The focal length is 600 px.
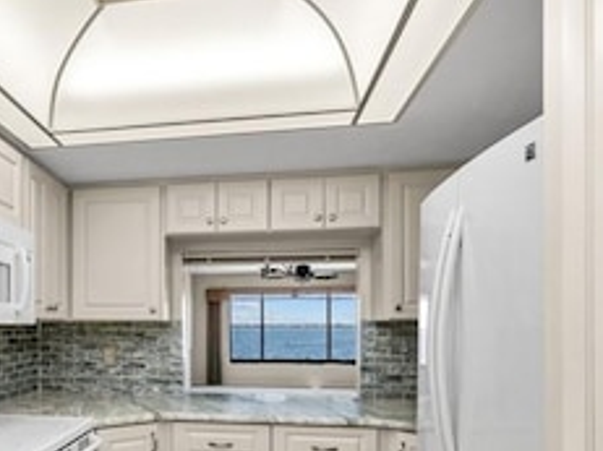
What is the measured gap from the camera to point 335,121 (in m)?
2.58

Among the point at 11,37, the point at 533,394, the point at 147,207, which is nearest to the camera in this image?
the point at 533,394

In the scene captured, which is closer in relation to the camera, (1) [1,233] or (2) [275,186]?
(1) [1,233]

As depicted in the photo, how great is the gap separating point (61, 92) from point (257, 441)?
176 cm

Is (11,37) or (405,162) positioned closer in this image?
(11,37)

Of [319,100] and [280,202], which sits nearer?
[319,100]

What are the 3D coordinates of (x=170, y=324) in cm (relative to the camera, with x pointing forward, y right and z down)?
(339, -78, 58)

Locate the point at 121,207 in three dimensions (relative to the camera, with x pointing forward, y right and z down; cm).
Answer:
(319, -100, -10)

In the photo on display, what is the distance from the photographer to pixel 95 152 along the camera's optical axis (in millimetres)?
2653

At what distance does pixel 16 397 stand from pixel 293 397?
1559 millimetres

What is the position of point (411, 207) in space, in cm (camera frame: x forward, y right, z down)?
(329, 47, -5)

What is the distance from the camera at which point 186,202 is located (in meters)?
3.23

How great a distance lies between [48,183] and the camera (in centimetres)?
286

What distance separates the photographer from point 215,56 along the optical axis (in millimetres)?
2485

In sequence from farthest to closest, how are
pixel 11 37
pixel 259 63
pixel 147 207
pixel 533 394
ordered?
pixel 147 207 → pixel 259 63 → pixel 11 37 → pixel 533 394

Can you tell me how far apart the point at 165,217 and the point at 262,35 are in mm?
1148

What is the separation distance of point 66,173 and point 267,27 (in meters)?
1.25

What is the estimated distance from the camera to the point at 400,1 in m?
2.05

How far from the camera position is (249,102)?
2.58 m

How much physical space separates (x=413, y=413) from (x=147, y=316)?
1398 mm

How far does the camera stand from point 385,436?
272 cm

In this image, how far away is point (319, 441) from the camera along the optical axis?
2704 mm

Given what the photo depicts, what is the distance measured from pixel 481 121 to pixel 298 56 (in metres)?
0.76
